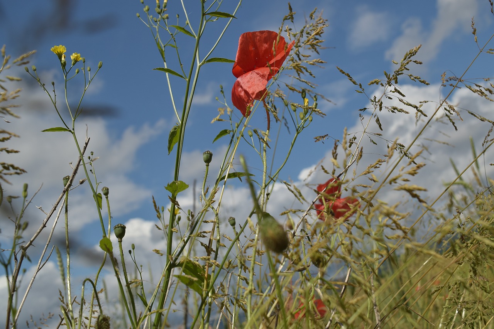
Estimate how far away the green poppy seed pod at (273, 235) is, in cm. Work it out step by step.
Endpoints: (262, 212), (285, 251)
Physical size: about 3.1 cm
Size in the image = sqrt((285 - 262)^2 + (251 - 212)^2) = 45 px
Focal length: about 740 px
Distance = focal length * physical size / size in the image = 740 * 3.1 / 45 = 51.0 cm
